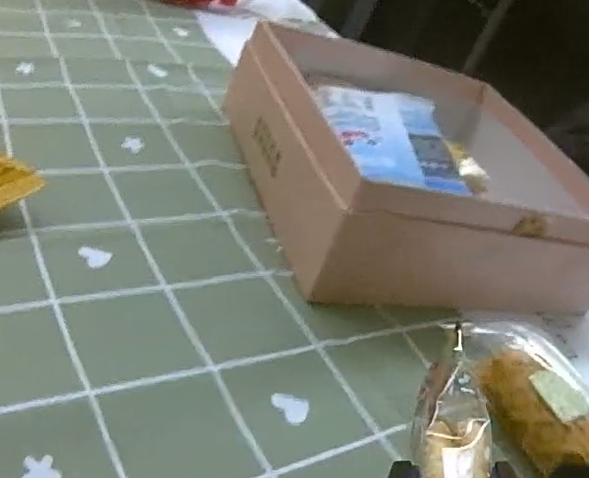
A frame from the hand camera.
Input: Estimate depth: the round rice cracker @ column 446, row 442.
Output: 13.9cm
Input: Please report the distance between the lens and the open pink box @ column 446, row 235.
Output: 29.6cm
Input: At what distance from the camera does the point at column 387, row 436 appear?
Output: 24.3cm
